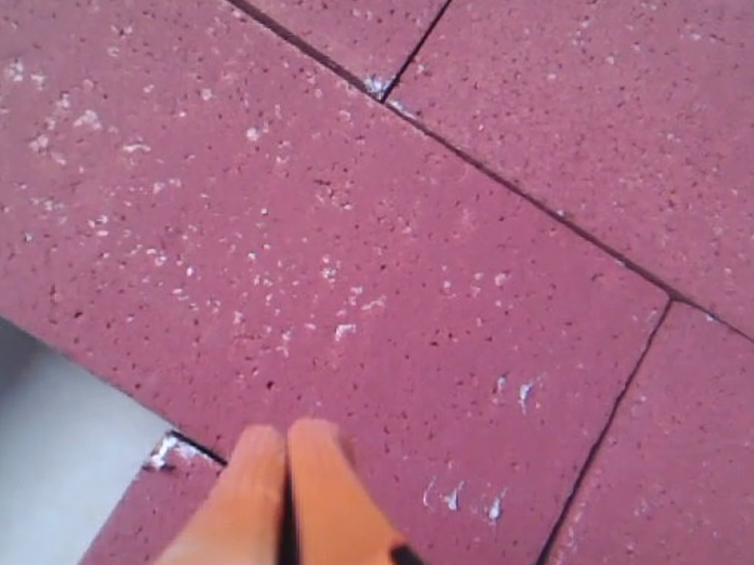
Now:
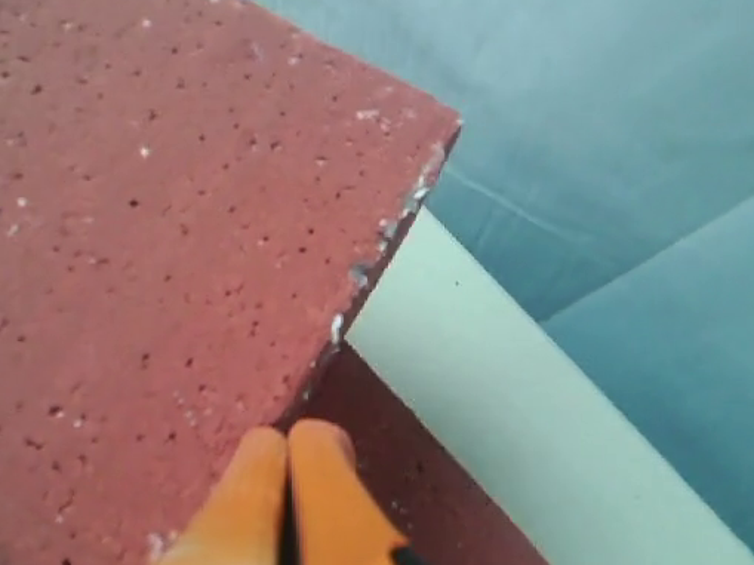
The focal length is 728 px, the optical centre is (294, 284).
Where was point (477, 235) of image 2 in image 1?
out of view
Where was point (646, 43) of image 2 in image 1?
out of view
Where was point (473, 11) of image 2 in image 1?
out of view
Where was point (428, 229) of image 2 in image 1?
out of view
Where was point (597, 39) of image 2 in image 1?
out of view
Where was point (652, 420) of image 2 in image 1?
out of view
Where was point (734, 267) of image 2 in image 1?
out of view
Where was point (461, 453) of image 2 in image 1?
out of view
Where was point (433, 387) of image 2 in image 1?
out of view
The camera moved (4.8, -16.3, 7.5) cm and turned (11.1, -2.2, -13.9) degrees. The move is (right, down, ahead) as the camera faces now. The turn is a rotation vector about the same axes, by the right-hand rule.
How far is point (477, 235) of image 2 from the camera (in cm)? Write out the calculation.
In image 1: out of view, so can't triangulate
Estimated depth ≈ 33.0 cm
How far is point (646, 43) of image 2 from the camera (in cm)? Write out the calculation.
In image 1: out of view, so can't triangulate
Estimated depth ≈ 22.7 cm
